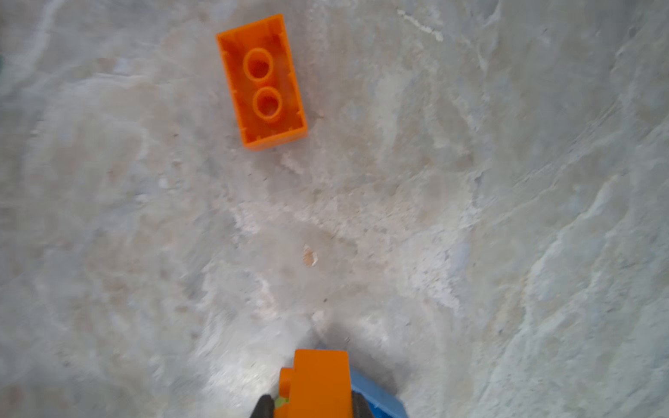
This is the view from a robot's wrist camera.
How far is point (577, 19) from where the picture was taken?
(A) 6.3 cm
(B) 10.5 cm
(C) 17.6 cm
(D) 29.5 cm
(C) 17.6 cm
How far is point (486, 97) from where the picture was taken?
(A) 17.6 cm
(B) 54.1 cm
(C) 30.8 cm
(A) 17.6 cm
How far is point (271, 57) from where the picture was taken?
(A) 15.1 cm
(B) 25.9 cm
(A) 15.1 cm
